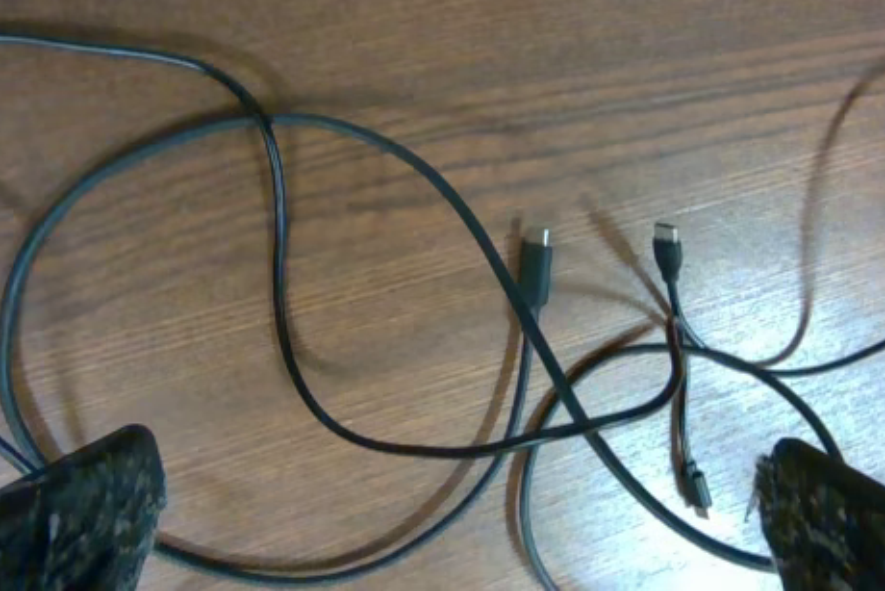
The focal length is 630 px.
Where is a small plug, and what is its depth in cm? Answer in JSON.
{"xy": [537, 247], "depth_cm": 23.8}
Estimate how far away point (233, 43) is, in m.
0.205
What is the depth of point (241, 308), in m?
0.215
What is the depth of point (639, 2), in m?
0.243
